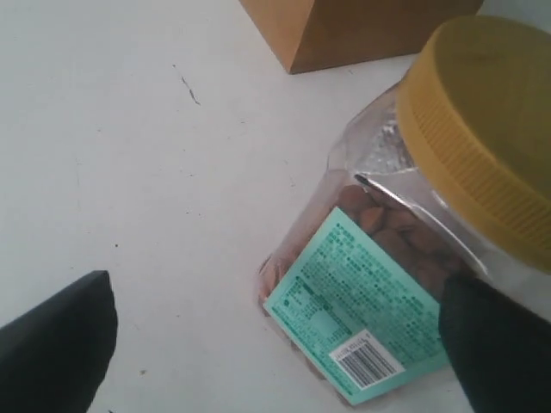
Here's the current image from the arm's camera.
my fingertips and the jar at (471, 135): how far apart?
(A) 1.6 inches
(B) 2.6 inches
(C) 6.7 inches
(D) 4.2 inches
(B) 2.6 inches
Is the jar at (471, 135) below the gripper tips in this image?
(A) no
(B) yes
(A) no
